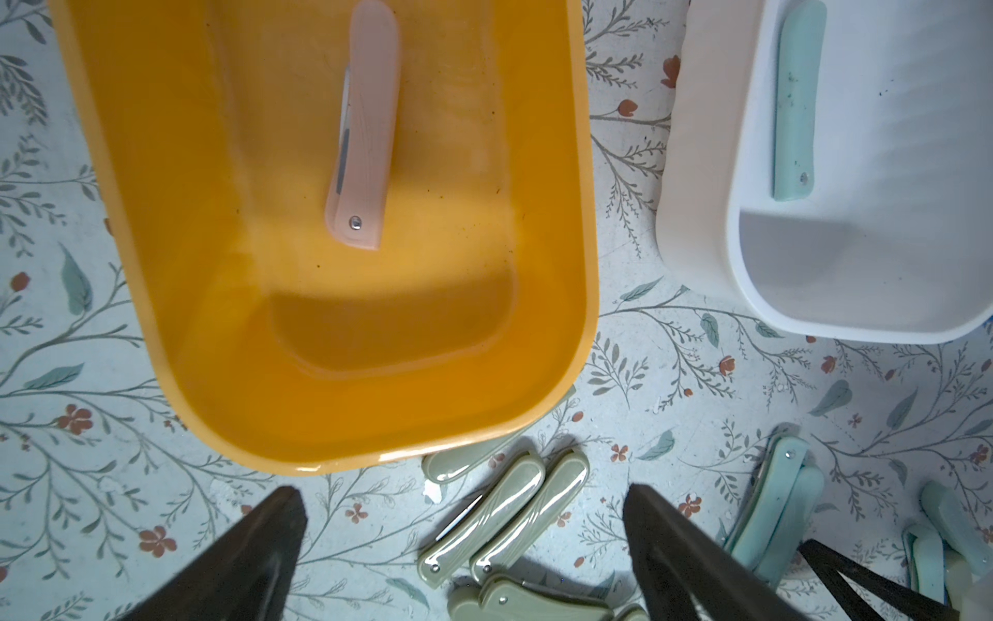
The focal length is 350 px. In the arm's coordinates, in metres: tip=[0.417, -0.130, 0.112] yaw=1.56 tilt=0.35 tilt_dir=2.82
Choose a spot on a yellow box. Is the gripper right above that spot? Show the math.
Yellow box: pixel (332, 356)
Going straight down, the gripper lands at: (458, 412)
Error right in the picture ≈ -0.064 m
Error up in the picture ≈ 0.013 m
Picture right, in the arm's axes = (cos(yaw), sin(yaw)) = (cos(1.56), sin(1.56)) = (0.011, 1.000)
Picture up, in the arm's axes = (-sin(yaw), cos(yaw)) = (-1.000, 0.011)
Move = error right · picture right + error up · picture up = -0.064 · (0.011, 1.000) + 0.013 · (-1.000, 0.011) = (-0.014, -0.064) m
New position = tip + move = (0.417, -0.130) + (-0.014, -0.064) = (0.403, -0.194) m
Length of the move = √((-0.014)² + (-0.064)²) = 0.066 m
Lined up (within 0.02 m)? 0.066 ≥ 0.02, so no
